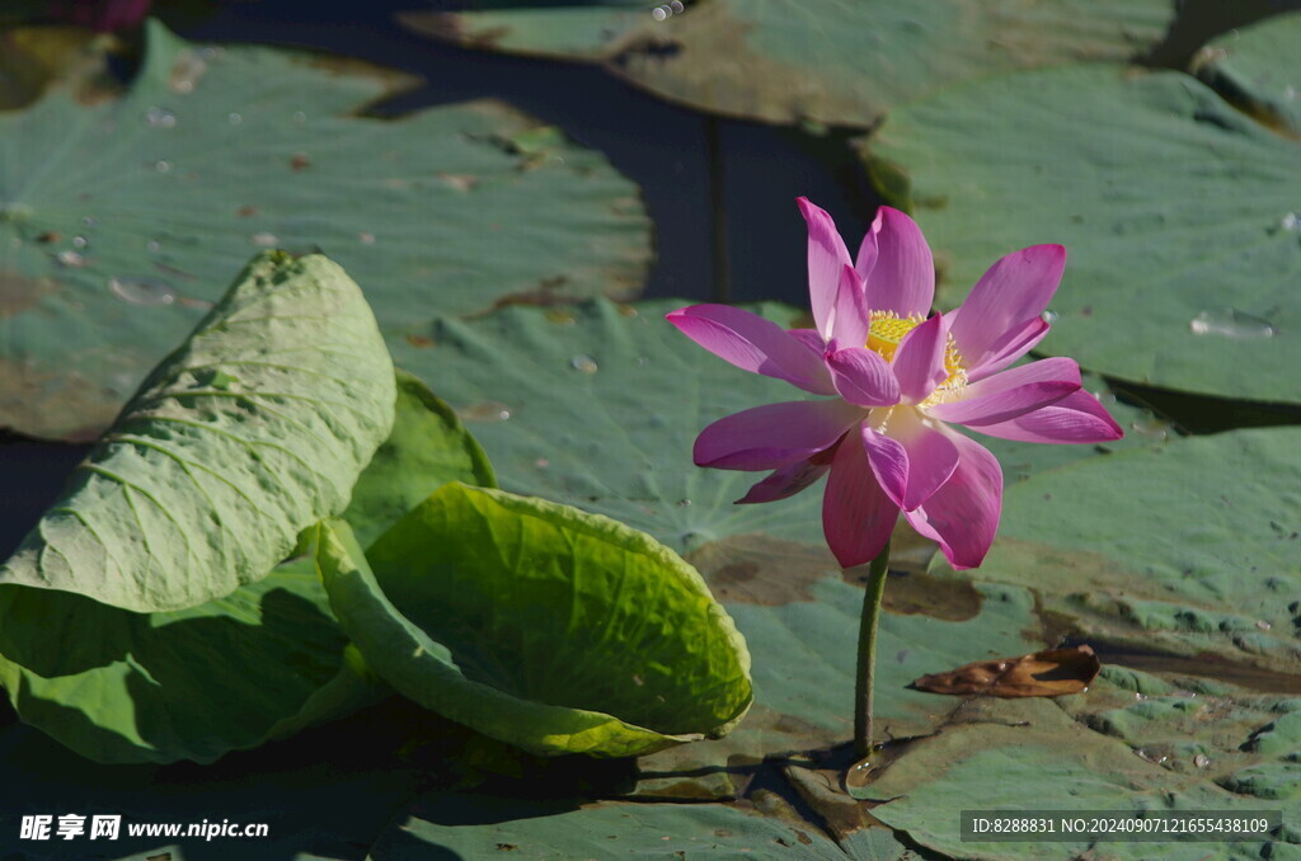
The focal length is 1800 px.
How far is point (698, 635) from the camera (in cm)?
78.1
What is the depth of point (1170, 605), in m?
0.883
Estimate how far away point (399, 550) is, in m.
0.851
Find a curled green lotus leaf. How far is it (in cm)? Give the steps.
Location: (539, 625)
Opposite edges: (320, 558), (750, 687)
Size in the image = sqrt((750 - 320)**2 + (687 - 558)**2) = 449 px
Real size ~ 19.9 cm
Depth = focal length * real size / size in the image = 1800 * 19.9 / 449 = 79.8 cm
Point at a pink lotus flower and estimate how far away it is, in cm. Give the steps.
Location: (898, 389)
Opposite edges: (703, 432), (1078, 377)
Size in the image = sqrt((1078 - 703)**2 + (432 - 377)**2) = 379 px
Real size ~ 15.5 cm
Depth = focal length * real size / size in the image = 1800 * 15.5 / 379 = 73.6 cm
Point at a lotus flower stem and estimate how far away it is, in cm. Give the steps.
Location: (869, 652)
Opposite edges: (859, 758), (887, 542)
Size in the image = sqrt((887 - 859)**2 + (758 - 542)**2) = 218 px
Real size ~ 9.4 cm
Depth = focal length * real size / size in the image = 1800 * 9.4 / 218 = 77.6 cm
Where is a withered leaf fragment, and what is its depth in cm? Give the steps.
Location: (1019, 676)
Opposite edges: (910, 686), (1100, 667)
Size in the image = sqrt((1100 - 910)**2 + (686 - 667)**2) = 191 px
Real size ~ 9.1 cm
Depth = focal length * real size / size in the image = 1800 * 9.1 / 191 = 85.8 cm
